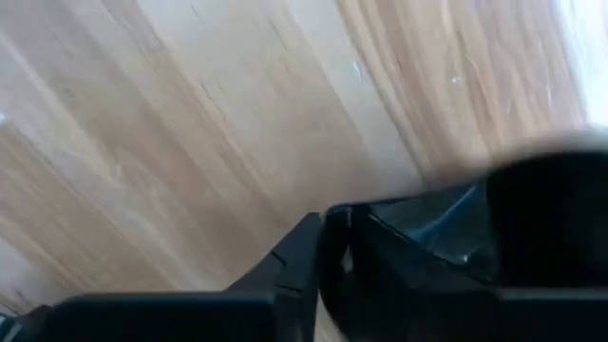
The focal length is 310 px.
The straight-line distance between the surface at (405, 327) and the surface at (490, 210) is 66 mm.
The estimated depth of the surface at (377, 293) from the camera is 76 mm.
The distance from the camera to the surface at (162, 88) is 92 mm.
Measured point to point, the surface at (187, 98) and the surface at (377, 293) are 78 mm apart.
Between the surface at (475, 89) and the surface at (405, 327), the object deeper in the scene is the surface at (475, 89).
